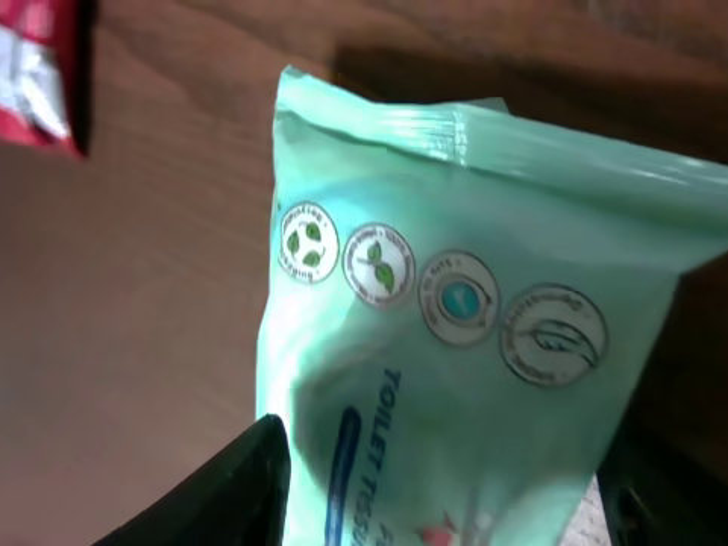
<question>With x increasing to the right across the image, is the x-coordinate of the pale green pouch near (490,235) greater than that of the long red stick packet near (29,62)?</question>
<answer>yes</answer>
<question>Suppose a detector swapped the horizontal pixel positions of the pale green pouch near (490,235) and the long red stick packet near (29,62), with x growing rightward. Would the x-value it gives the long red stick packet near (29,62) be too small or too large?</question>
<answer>too large</answer>
